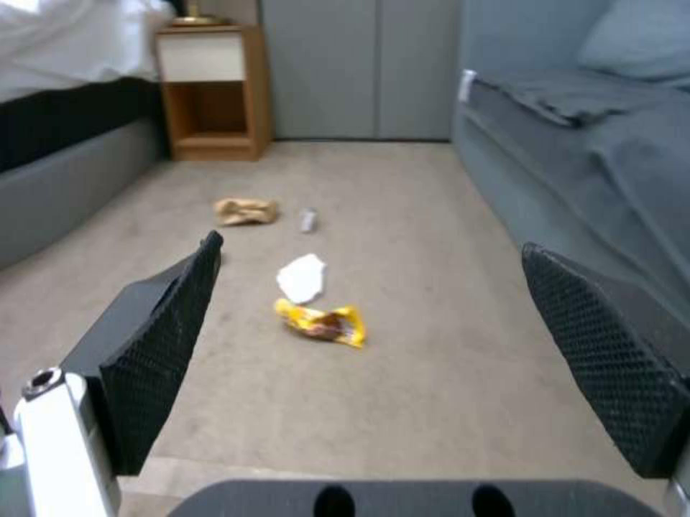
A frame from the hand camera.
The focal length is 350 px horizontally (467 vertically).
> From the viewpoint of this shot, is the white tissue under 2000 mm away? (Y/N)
Y
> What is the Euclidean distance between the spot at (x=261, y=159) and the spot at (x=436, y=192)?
roughly 803 mm
